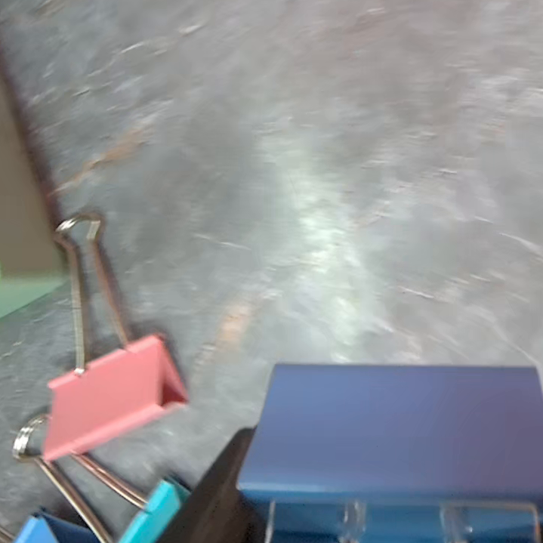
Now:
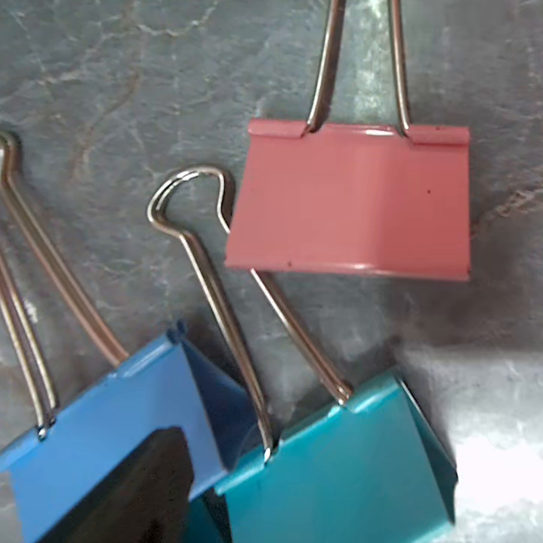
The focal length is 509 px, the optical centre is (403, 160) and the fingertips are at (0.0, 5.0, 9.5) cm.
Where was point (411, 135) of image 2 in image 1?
[130, 349]
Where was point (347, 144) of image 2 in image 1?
[102, 368]
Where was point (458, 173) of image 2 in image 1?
[154, 357]
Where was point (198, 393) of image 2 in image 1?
[57, 542]
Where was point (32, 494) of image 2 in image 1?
out of view
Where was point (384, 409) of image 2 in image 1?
[168, 501]
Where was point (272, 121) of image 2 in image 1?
[63, 376]
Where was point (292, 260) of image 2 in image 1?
[87, 438]
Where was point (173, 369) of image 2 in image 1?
[39, 532]
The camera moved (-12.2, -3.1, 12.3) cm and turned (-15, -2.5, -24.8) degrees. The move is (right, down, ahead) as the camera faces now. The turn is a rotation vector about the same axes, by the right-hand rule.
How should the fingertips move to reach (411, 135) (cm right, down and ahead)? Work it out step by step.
Same point in image 1: (130, 349)
Lens distortion: small
Without the rotation = (130, 349) rotated by (15, 2.5, 24.8) degrees = (142, 92)
Parallax in x = 142 - 411 = -269 px
Pixels from centre = 142 - 403 = -261 px
Depth = (focal length * move right - pixels from centre * move ahead) / parallax = (509 * (-12.2) - (-261) * 12.3) / (-269) = (-6209.8 - (-3210.3)) / (-269) = -2999.5 / (-269) = 11.2 cm
Right of the camera = (x - centre x) * depth / focal length = (411 - 403) * 11.2 / 509 = 0.2 cm
Down from the camera = (y - centre y) * depth / focal length = (135 - 160) * 11.2 / 509 = -0.6 cm
From the fingertips = (right, down, depth) - fingertips = (0.2, -0.6, 11.2) - (0.0, 5.0, 9.5) = (0.2, -5.6, 1.7) cm
Between the fingers? no
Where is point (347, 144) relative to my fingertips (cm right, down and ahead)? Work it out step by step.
Same point in image 1: (102, 368)
Lens distortion: small
Without the rotation = (102, 368) rotated by (15, 2.5, 24.8) degrees = (113, 97)
Parallax in x = 113 - 347 = -234 px
Pixels from centre = 113 - 403 = -290 px
Depth = (focal length * move right - pixels from centre * move ahead) / parallax = (509 * (-12.2) - (-290) * 12.3) / (-234) = (-6209.8 - (-3567)) / (-234) = -2642.8 / (-234) = 11.3 cm
Right of the camera = (x - centre x) * depth / focal length = (347 - 403) * 11.3 / 509 = -1.2 cm
Down from the camera = (y - centre y) * depth / focal length = (144 - 160) * 11.3 / 509 = -0.4 cm
From the fingertips = (right, down, depth) - fingertips = (-1.2, -0.4, 11.3) - (0.0, 5.0, 9.5) = (-1.2, -5.4, 1.8) cm
Between the fingers? no
